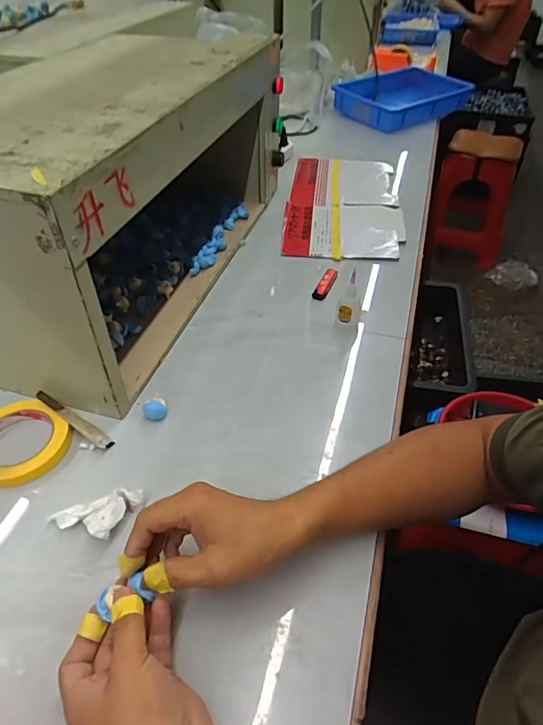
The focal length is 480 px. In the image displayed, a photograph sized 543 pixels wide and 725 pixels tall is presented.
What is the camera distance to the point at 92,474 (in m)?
0.52

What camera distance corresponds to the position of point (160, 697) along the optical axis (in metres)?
0.31

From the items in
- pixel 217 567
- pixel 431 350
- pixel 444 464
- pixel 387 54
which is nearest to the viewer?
pixel 217 567

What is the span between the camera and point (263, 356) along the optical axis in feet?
2.15

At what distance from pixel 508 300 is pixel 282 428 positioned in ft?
5.42

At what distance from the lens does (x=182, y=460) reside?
0.53 meters

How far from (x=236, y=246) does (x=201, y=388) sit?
339 mm

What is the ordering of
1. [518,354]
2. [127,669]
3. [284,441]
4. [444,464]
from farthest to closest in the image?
1. [518,354]
2. [284,441]
3. [444,464]
4. [127,669]

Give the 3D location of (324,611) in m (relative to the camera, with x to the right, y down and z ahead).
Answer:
(0.046, 0.218, 0.419)

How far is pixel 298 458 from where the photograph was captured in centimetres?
53.8

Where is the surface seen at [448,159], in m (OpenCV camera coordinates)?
(0.651, -0.748, 1.758)

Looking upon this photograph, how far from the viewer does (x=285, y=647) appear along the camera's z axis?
1.309ft

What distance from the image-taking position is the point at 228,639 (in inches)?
15.83

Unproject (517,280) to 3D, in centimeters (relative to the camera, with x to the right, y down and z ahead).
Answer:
(96.2, -32.0, 186.1)

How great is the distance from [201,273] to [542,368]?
134.4cm

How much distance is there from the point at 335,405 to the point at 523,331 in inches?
56.05

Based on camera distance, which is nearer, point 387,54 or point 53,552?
point 53,552

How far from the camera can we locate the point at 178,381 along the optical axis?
0.61m

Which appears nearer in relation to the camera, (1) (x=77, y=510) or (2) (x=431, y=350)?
(1) (x=77, y=510)

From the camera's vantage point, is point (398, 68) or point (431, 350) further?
point (398, 68)

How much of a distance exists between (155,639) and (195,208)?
0.72m

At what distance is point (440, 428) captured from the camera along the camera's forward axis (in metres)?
0.49

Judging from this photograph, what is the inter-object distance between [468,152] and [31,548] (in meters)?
1.92
